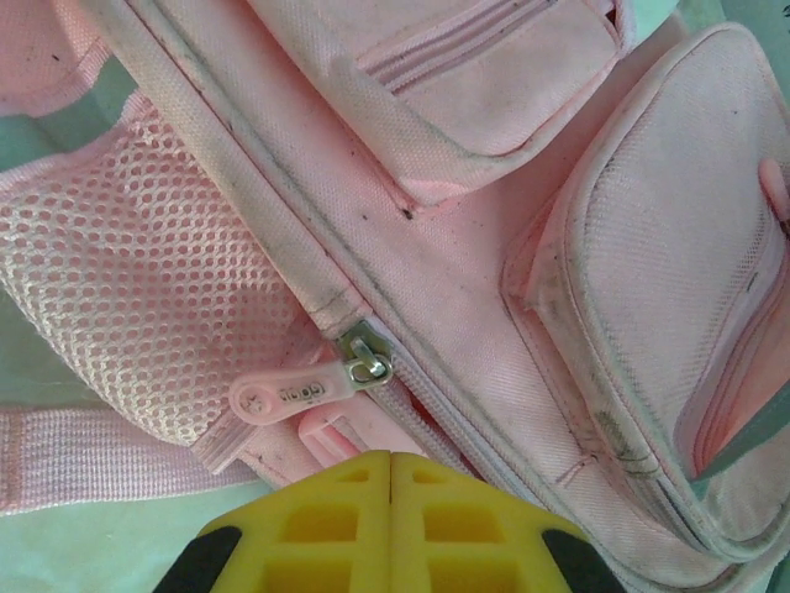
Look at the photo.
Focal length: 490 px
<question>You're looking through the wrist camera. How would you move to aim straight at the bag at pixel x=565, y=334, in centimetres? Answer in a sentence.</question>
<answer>Relative to where the gripper currently aims, the bag at pixel x=565, y=334 lies 4.5 cm to the right and 0.9 cm up.</answer>
